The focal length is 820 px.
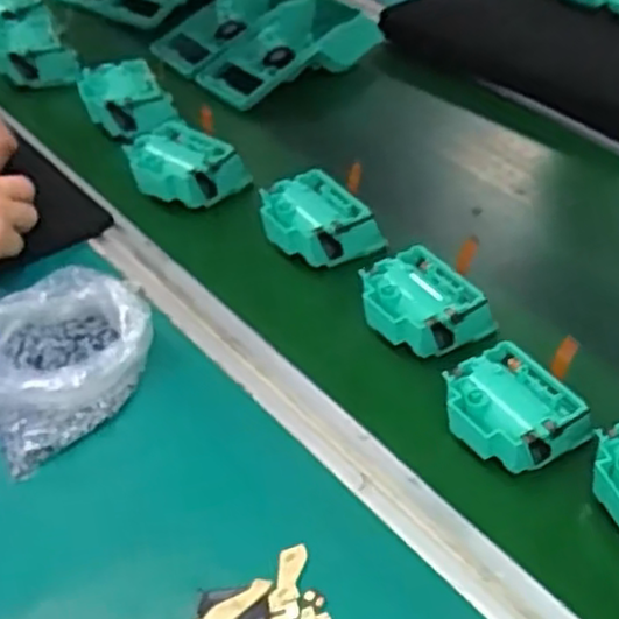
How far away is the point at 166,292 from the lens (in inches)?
24.57

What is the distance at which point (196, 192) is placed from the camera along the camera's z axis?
2.296 ft

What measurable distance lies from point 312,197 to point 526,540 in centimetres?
32.8

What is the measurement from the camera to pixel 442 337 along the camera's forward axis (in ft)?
1.765

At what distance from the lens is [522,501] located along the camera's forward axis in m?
0.472

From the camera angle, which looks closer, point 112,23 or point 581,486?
point 581,486

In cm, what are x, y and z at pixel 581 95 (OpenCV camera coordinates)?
(28.0, -21.8, 84.2)

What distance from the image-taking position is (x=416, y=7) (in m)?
0.974

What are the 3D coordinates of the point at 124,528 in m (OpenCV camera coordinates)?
(-0.125, 0.152, 0.568)

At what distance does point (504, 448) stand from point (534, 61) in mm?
575

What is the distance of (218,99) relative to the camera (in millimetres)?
839

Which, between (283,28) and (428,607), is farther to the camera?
(283,28)

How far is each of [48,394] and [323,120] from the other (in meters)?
0.422

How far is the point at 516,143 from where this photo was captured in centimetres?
79.3

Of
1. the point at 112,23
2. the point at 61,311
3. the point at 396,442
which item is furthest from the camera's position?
the point at 112,23

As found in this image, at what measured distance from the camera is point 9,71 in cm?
88.9

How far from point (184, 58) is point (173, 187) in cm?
27.6

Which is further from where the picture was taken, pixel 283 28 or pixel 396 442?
pixel 283 28

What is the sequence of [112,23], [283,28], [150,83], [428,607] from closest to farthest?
[428,607]
[150,83]
[283,28]
[112,23]

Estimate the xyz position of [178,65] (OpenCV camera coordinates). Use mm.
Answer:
(-126, -241, 907)

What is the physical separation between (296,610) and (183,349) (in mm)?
224

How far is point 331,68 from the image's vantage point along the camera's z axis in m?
0.902

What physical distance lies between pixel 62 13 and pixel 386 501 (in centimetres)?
80.9
